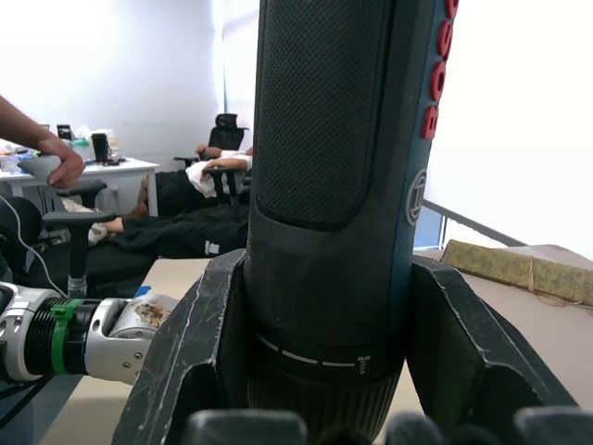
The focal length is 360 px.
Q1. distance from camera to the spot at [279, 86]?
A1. Somewhere near 0.062 m.

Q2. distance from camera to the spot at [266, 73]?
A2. Somewhere near 0.063 m.

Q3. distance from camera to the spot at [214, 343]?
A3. Somewhere near 0.058 m.

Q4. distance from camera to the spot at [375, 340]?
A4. Somewhere near 0.073 m.

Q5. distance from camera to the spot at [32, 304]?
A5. Somewhere near 0.284 m.

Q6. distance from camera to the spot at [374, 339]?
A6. Somewhere near 0.073 m.

